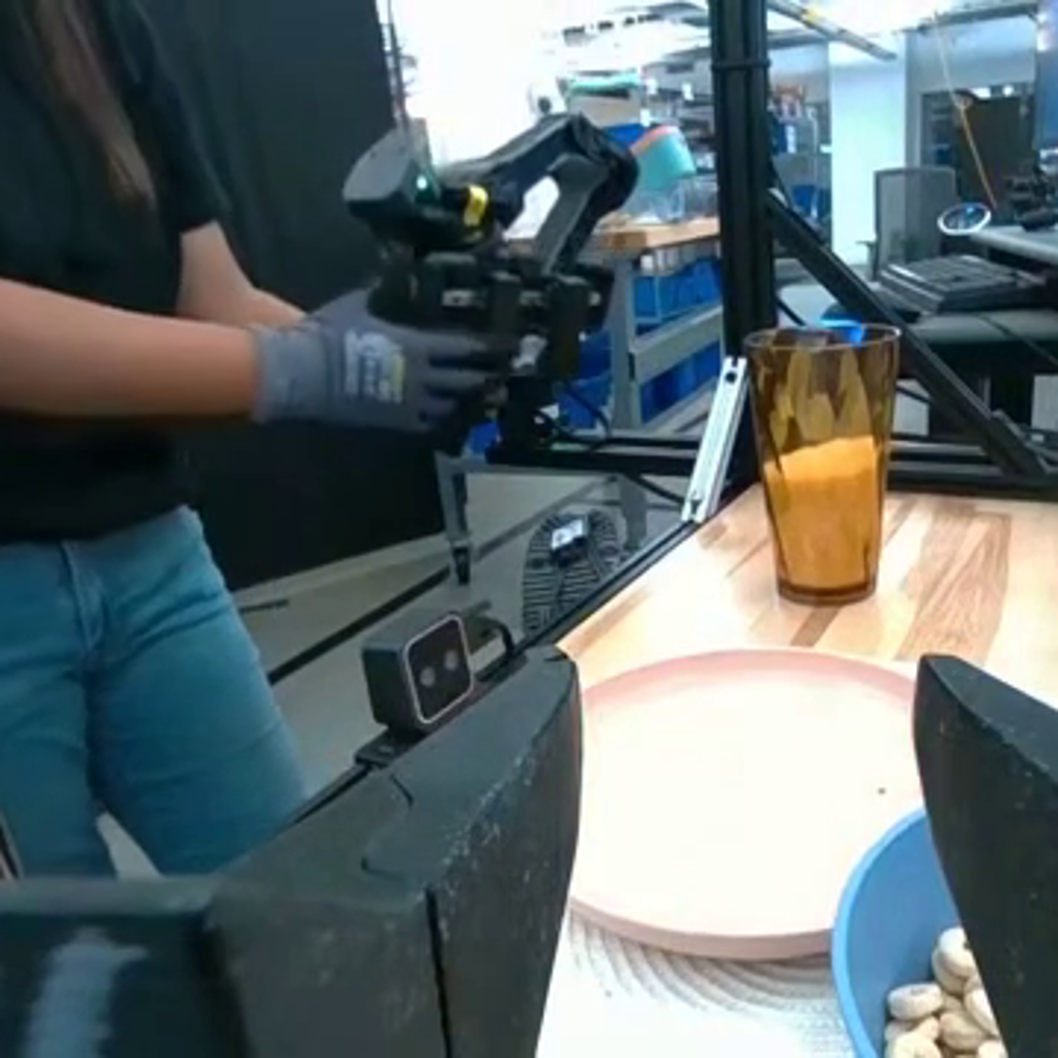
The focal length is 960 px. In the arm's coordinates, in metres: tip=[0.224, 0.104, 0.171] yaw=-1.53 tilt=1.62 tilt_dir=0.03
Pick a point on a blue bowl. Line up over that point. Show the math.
Blue bowl: at (894, 906)
Where the gripper would land: below the image
Gap right in the image ≈ 0.049 m
Gap up in the image ≈ 0.133 m
Image right, in the arm's axes = (cos(yaw), sin(yaw)) = (cos(-1.53), sin(-1.53)) = (0.041, -0.999)
Image up, in the arm's axes = (-sin(yaw), cos(yaw)) = (0.999, 0.041)
Move = gap right × image right + gap up × image up = 0.049 × (0.041, -0.999) + 0.133 × (0.999, 0.041) = (0.135, -0.043) m
Target = tip + move = (0.224, 0.104) + (0.135, -0.043) = (0.359, 0.061) m
Length of the move = √(0.135² + (-0.043)²) = 0.142 m
Lined up already (within 0.02 m)? 0.142 ≥ 0.02, so no
